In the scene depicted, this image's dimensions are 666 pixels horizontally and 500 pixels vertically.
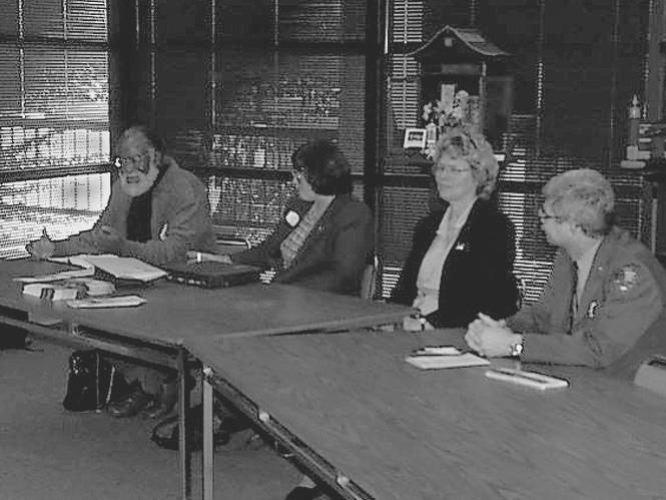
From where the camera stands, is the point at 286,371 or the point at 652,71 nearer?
the point at 286,371

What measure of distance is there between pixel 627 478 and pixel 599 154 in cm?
394

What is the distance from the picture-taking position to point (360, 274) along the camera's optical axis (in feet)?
15.2

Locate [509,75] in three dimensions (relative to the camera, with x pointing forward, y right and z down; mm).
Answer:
(5975, 877, -867)

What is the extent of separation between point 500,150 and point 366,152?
945mm

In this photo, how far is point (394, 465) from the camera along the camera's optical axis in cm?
224

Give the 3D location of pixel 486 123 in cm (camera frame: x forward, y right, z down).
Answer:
(586, 75, -62)

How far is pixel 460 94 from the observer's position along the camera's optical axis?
19.1 ft

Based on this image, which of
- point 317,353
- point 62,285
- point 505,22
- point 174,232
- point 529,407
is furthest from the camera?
point 505,22

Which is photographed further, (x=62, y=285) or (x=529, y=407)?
(x=62, y=285)

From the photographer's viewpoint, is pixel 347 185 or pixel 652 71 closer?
pixel 347 185

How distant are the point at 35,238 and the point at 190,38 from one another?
1.49m

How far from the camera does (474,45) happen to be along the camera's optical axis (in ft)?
18.8

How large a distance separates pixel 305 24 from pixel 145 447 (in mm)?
2909

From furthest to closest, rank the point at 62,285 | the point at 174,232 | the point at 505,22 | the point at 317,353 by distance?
the point at 505,22 → the point at 174,232 → the point at 62,285 → the point at 317,353

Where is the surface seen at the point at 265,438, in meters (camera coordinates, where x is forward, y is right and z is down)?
(2.92, -0.16, 0.46)

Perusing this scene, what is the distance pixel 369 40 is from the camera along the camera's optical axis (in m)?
6.53

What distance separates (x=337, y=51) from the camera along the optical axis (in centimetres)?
663

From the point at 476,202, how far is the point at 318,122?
2.59 metres

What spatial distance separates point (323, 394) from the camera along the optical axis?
2803 mm

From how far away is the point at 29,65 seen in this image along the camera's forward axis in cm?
684

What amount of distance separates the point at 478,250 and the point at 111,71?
3.78 m

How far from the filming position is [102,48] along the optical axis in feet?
23.8
